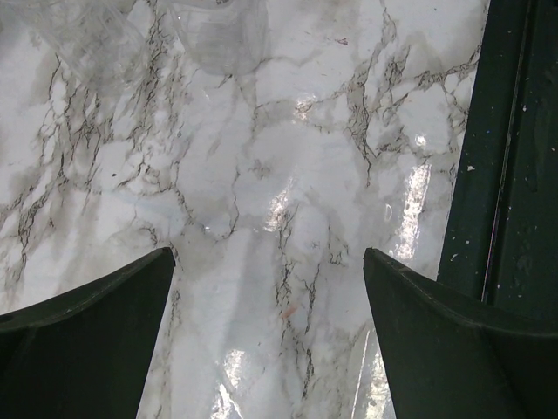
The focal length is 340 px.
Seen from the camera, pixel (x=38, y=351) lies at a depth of 69 millimeters.
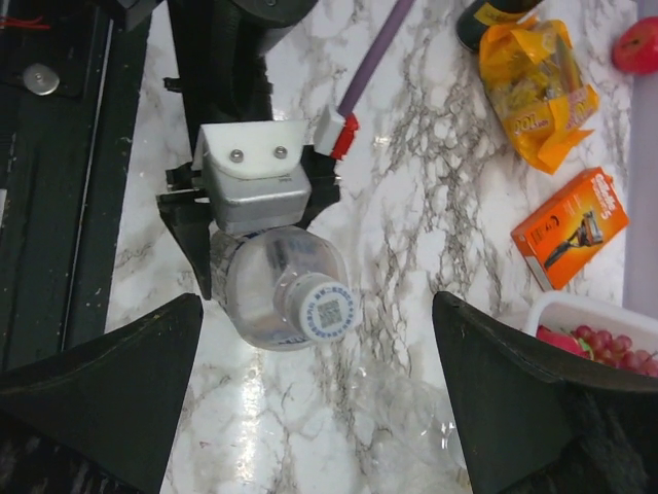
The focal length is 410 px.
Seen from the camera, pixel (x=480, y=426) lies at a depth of 102 millimeters.
